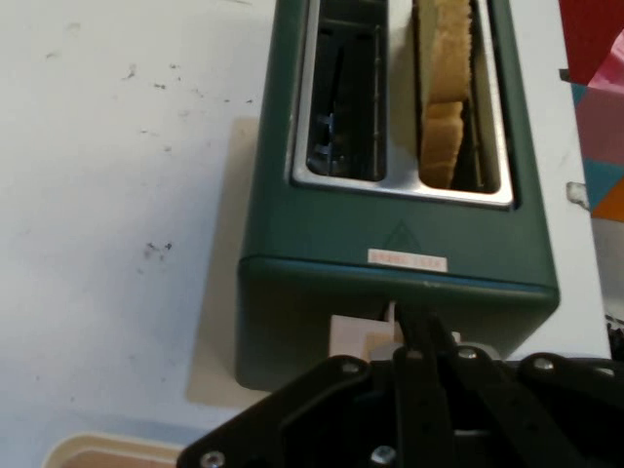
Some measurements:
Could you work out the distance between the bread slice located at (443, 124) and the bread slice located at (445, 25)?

About 1.5 inches.

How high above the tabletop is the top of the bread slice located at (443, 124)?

Its top is 7.2 inches up.

